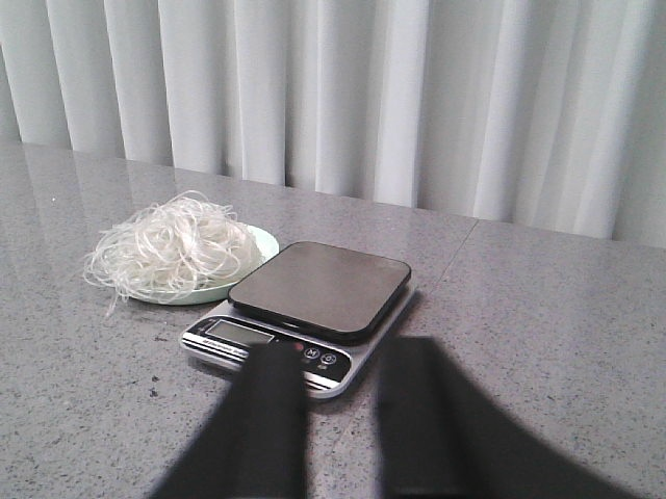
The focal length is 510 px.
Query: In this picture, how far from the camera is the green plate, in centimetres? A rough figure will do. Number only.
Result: 60
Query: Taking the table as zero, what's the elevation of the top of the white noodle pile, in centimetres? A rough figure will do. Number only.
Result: 8
